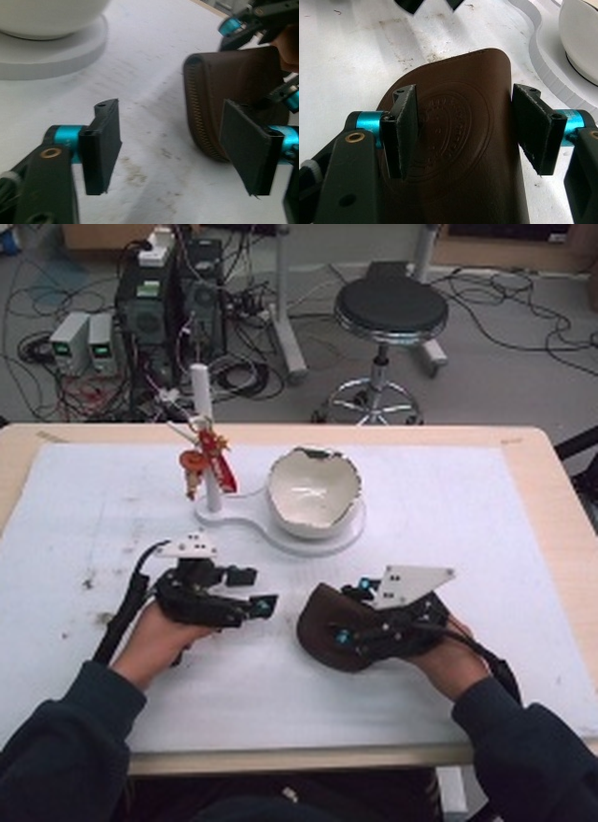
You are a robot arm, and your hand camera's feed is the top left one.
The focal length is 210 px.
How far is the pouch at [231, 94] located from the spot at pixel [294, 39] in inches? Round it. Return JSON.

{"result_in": 4}

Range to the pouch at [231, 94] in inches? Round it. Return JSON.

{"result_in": 6}

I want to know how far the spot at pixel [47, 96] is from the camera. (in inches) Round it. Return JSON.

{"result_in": 6}

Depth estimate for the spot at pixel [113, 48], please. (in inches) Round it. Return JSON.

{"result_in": 9}

